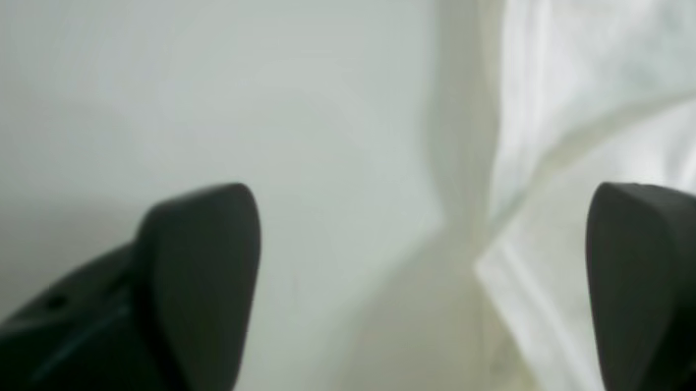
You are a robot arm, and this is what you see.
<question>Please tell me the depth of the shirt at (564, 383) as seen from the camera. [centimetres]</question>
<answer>Maybe 20.3 centimetres.</answer>
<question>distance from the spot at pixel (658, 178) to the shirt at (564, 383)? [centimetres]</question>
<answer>It's about 9.2 centimetres.</answer>
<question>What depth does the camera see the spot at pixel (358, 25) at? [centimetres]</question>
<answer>Roughly 23.0 centimetres from the viewpoint.</answer>
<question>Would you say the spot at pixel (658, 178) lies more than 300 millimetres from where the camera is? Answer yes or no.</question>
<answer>no</answer>
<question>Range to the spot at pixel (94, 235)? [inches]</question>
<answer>Approximately 9.9 inches.</answer>
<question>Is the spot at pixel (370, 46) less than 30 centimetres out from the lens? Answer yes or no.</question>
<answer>yes</answer>
